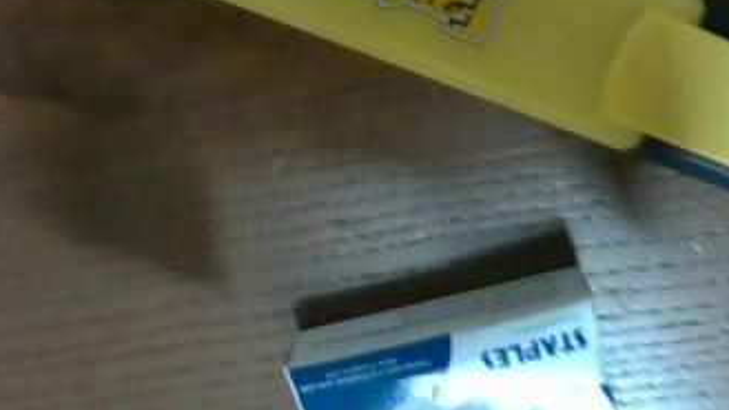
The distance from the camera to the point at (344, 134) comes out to 0.120 m.
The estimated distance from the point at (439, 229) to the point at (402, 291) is 0.014 m.
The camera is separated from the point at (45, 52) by 0.121 m.
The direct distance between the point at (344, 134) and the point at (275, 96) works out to 0.012 m.
